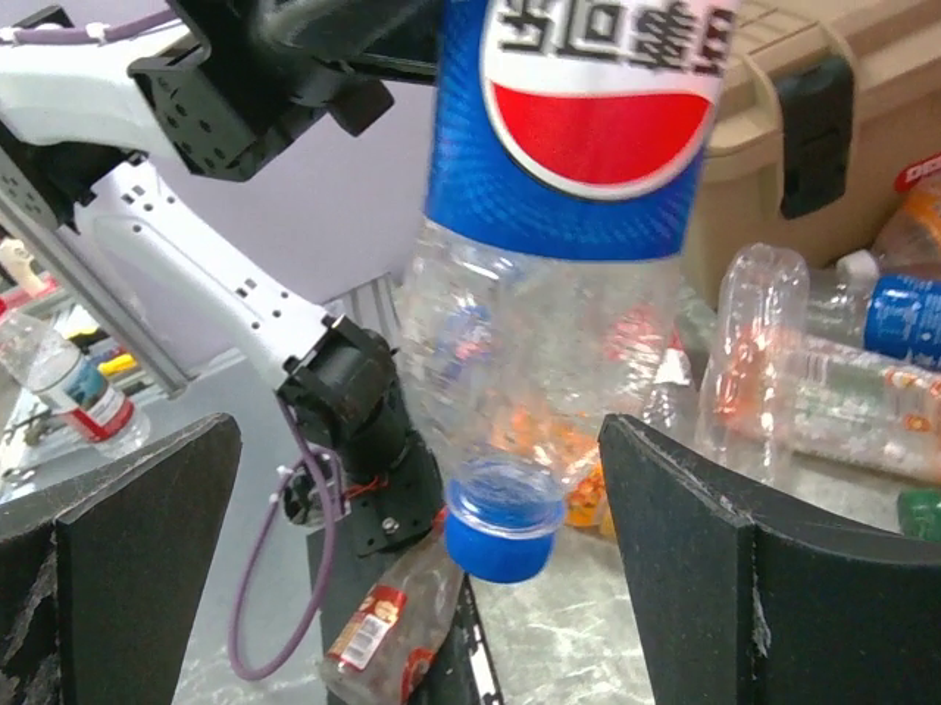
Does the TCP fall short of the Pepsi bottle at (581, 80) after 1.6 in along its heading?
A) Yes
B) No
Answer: B)
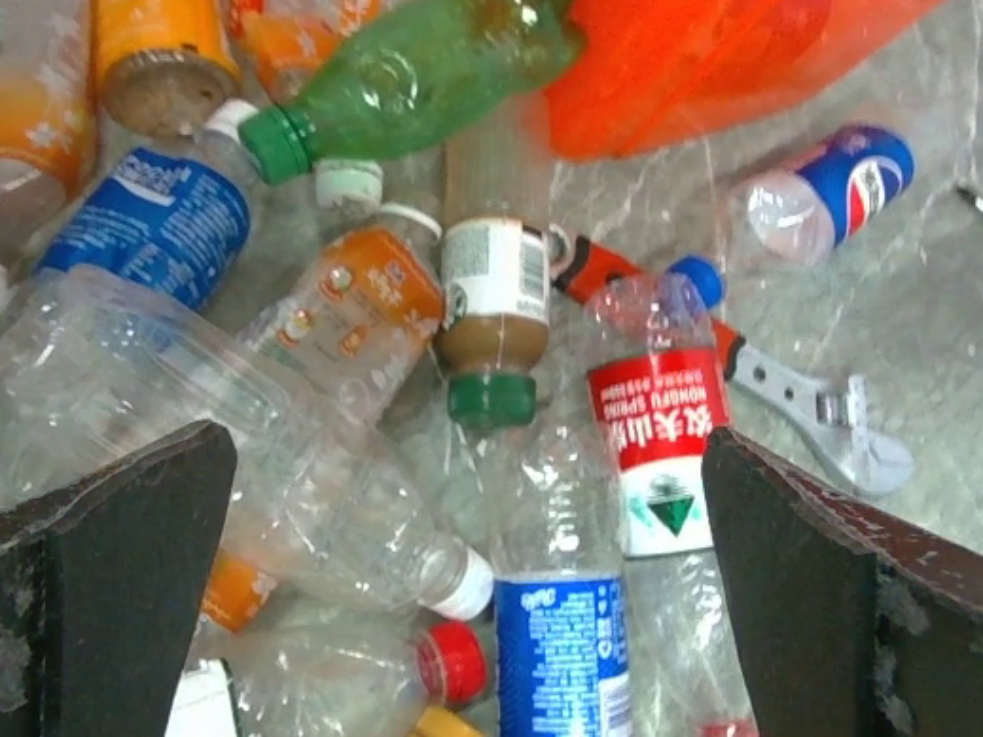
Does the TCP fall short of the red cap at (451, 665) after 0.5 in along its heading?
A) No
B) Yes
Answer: B)
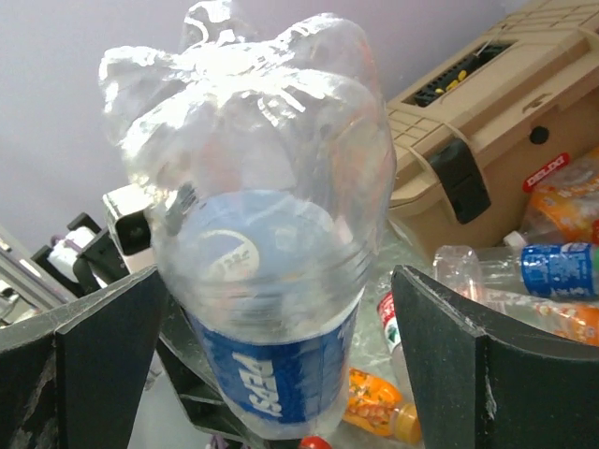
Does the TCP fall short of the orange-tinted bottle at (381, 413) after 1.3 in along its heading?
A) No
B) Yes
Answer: B)
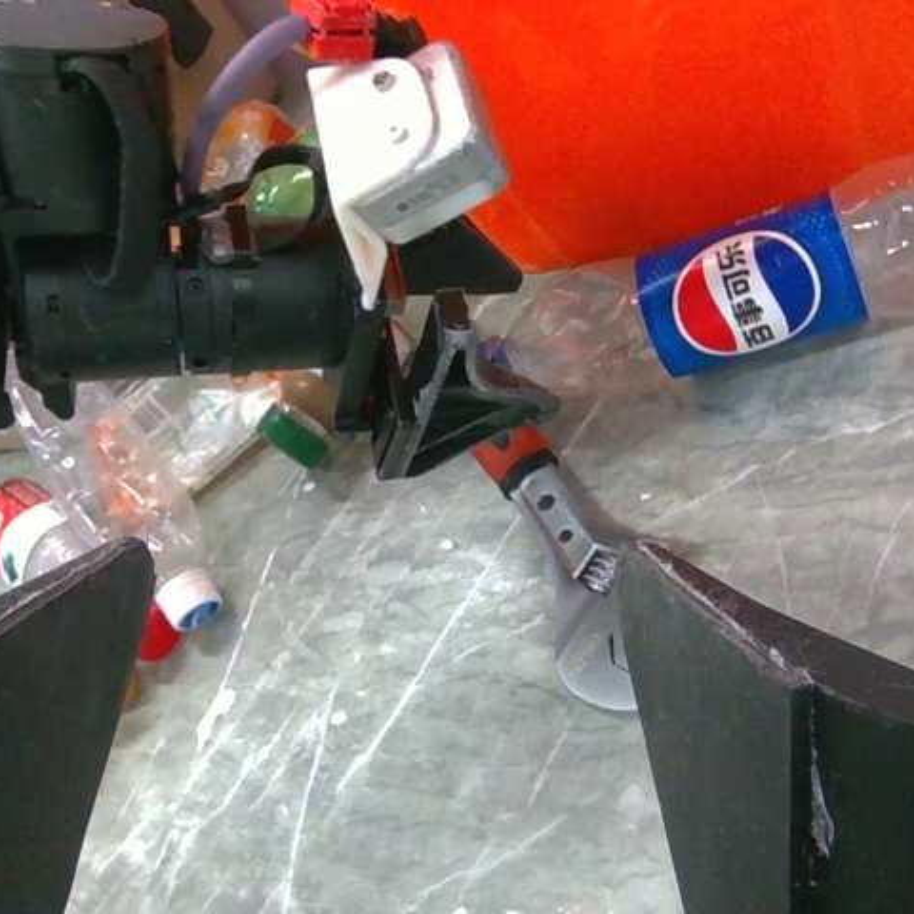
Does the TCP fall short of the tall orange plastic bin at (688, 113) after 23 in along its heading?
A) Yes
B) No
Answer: B)
